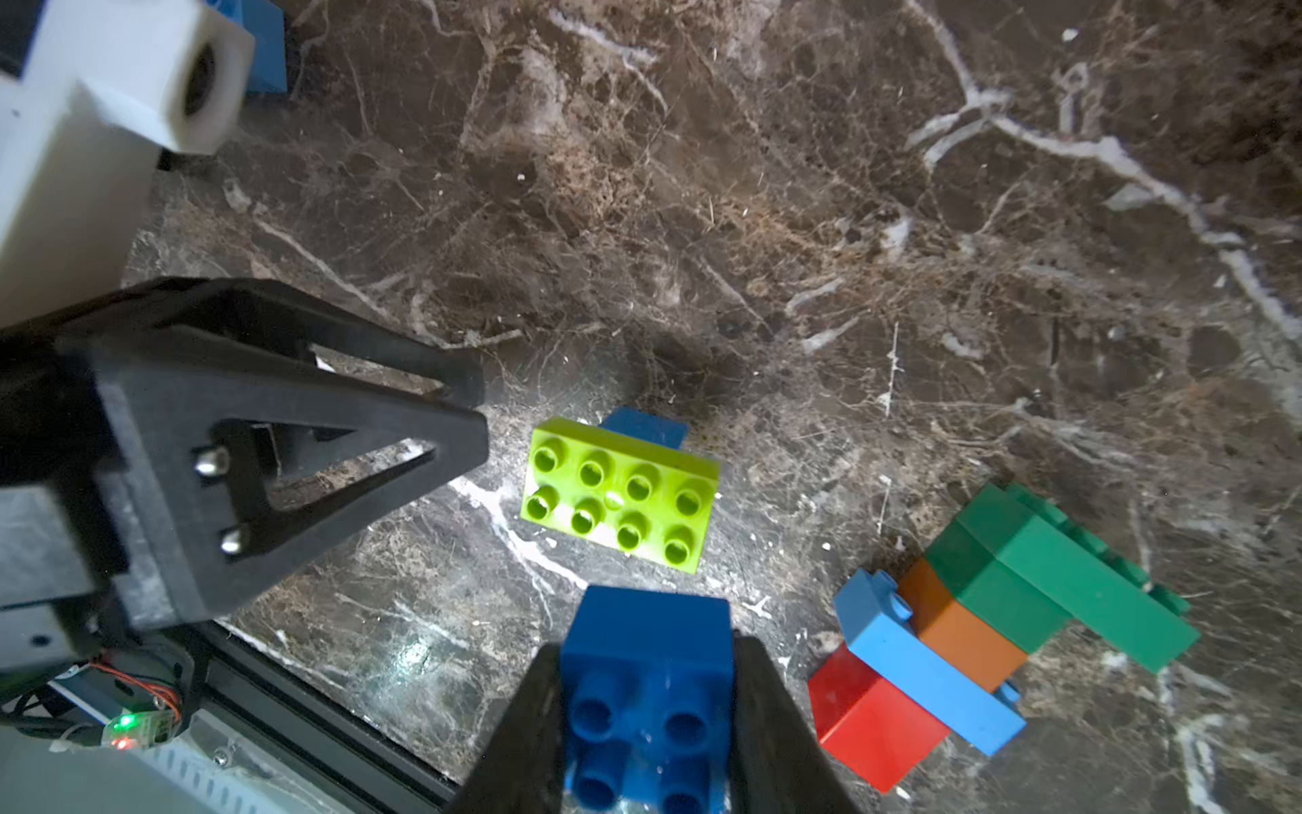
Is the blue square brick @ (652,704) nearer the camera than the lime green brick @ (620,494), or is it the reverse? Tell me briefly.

That's the blue square brick.

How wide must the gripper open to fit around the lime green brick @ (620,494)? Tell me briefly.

0.035 m or so.

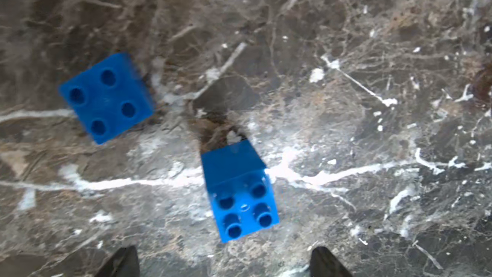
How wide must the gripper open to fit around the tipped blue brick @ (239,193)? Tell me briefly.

0.031 m or so.

